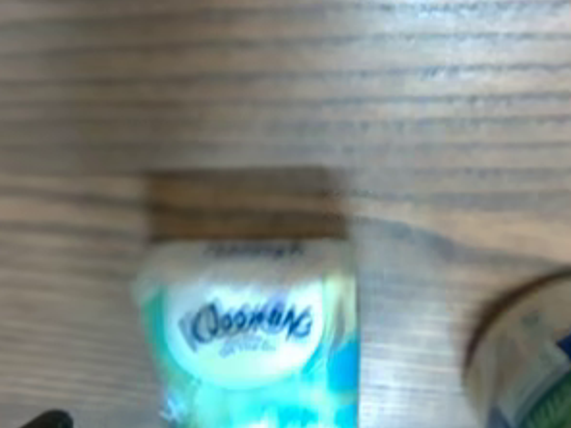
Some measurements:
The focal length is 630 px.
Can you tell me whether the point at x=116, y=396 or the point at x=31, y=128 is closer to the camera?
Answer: point at x=31, y=128
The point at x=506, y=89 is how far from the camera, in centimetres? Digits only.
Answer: 15.6
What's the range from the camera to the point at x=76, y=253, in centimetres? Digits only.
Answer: 17.5
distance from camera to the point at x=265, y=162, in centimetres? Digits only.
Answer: 16.4
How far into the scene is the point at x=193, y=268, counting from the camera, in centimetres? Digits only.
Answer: 14.5
